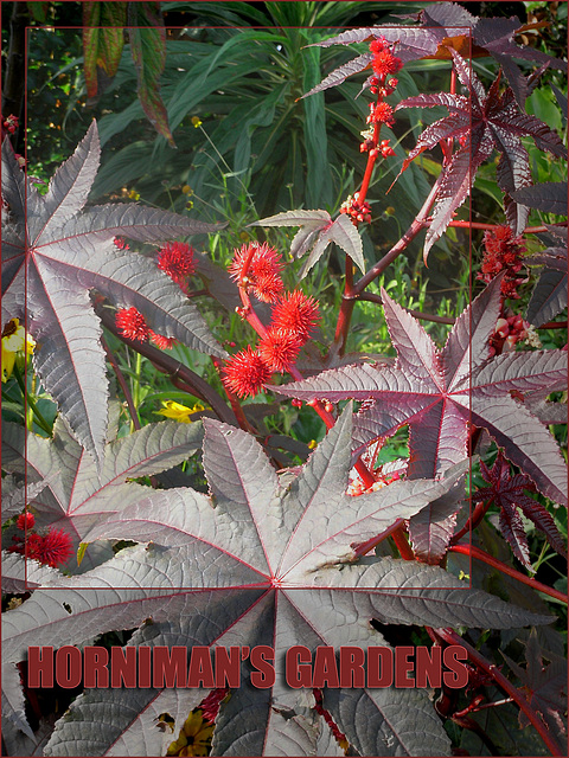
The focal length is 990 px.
Query: does the maroon purple leaf @ x=451, y=396 sit further than 39 centimeters away from the lens
Answer yes or no.
Result: yes
Query: Find the depth of the red flower spike @ x=503, y=258. Measure in centimetres. No need to be exact.
Result: 92
Query: In three-dimensional space, how far apart are the maroon purple leaf @ x=451, y=396 and the red flower spike @ x=503, y=258, in centimetres? No need to be exact.
Result: 15
